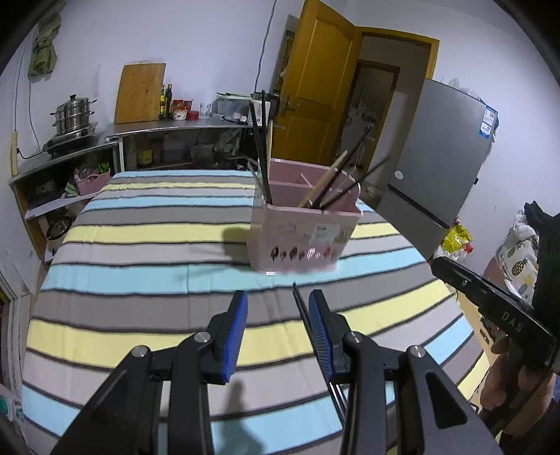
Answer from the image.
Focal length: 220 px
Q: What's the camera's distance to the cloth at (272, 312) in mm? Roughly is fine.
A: 261 mm.
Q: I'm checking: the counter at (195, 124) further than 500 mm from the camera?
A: Yes.
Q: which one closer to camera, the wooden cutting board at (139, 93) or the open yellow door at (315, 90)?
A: The wooden cutting board.
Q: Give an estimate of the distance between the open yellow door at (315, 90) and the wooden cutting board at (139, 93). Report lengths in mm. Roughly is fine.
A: 1363 mm.
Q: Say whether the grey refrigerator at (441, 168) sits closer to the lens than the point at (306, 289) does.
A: No.
